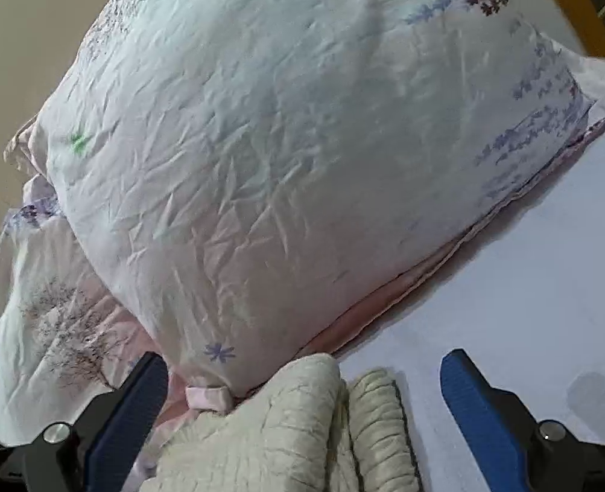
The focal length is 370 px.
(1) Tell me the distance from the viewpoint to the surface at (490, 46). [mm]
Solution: Its depth is about 165 mm.
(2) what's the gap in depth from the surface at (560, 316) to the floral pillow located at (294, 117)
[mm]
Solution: 40 mm.
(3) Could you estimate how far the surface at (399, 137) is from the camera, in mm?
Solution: About 190 mm from the camera.
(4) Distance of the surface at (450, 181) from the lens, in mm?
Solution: About 205 mm.
